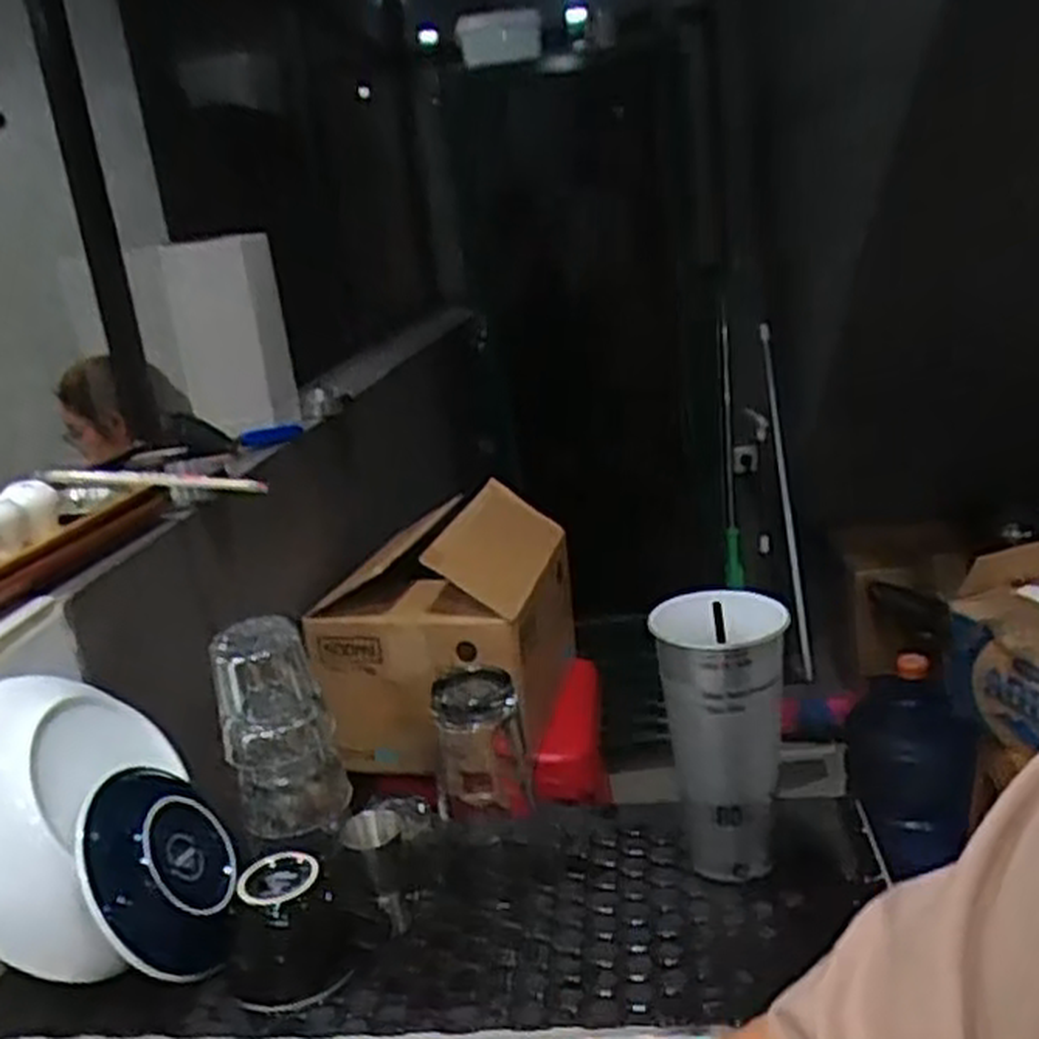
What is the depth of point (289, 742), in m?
0.649
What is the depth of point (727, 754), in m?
0.616
